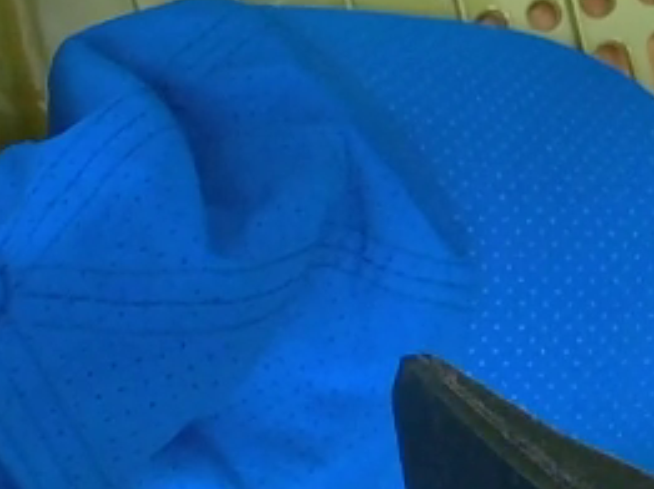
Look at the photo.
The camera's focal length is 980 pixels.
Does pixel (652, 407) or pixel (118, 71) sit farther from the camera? pixel (652, 407)
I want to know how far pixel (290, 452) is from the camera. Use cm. 22.7 centimeters
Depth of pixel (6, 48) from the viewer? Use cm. 29.0 centimeters
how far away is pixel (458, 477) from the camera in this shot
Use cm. 12.4 centimeters
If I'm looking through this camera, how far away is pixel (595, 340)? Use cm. 26.2 centimeters
